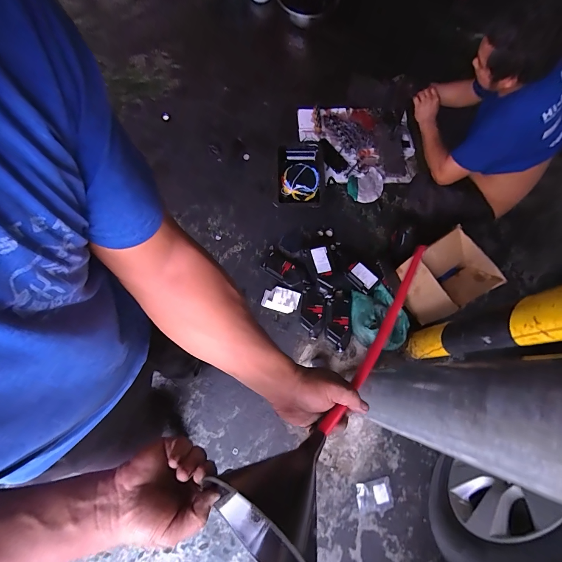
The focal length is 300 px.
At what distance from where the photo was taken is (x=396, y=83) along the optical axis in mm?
1318

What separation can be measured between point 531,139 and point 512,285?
76.4 centimetres

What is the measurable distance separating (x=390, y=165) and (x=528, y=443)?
5.222 feet

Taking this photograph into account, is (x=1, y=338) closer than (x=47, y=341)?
Yes

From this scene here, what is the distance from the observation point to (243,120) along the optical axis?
5.906 feet

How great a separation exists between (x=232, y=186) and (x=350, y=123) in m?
0.737

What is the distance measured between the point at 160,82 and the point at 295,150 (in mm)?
898

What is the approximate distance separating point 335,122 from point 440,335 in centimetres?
126.9

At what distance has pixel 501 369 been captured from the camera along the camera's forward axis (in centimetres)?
42.2

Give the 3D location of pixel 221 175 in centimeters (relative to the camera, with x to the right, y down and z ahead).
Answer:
(-31.2, -55.4, 157.8)

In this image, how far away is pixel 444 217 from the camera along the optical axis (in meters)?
1.292

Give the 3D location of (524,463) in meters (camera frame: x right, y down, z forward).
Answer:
(0.273, 0.204, 0.335)

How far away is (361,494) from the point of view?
113.7 cm

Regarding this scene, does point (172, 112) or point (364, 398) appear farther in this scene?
point (172, 112)

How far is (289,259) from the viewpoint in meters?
1.390

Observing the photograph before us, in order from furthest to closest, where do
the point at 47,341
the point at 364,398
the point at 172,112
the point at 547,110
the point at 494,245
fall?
1. the point at 172,112
2. the point at 494,245
3. the point at 547,110
4. the point at 364,398
5. the point at 47,341

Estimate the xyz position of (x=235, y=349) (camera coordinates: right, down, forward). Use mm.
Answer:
(-56, 84, 369)

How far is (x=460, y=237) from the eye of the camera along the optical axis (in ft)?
3.770

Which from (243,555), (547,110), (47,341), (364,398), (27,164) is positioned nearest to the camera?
(27,164)

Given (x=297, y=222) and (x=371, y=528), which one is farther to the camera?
(x=297, y=222)

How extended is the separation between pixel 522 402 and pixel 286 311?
1.026 meters

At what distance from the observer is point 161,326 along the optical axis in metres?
0.359

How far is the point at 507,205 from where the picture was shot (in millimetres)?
1186
